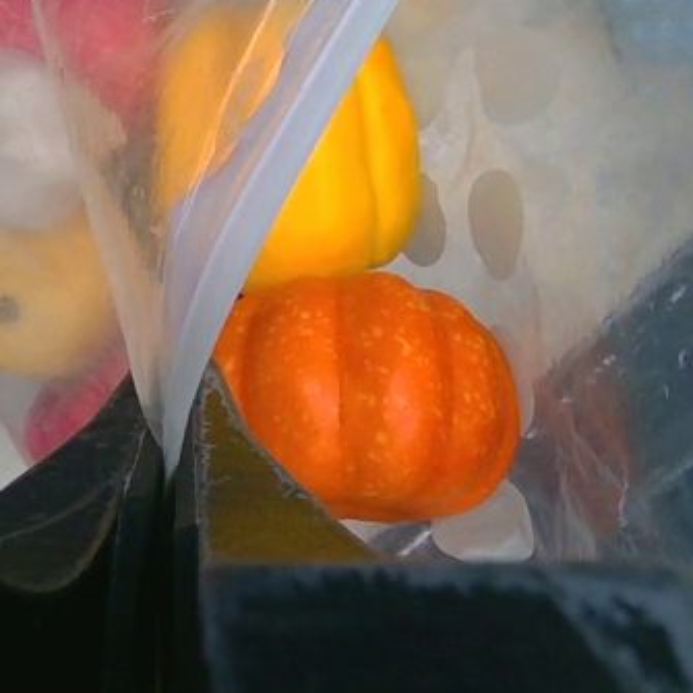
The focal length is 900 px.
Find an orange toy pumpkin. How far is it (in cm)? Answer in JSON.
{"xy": [365, 367], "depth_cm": 19.8}
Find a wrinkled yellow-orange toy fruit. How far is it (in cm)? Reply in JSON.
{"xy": [23, 290], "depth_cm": 23.2}
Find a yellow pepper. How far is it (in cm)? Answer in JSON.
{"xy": [346, 218], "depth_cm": 23.2}
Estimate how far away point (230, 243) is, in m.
0.107
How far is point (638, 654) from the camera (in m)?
0.031
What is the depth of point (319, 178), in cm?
23.1
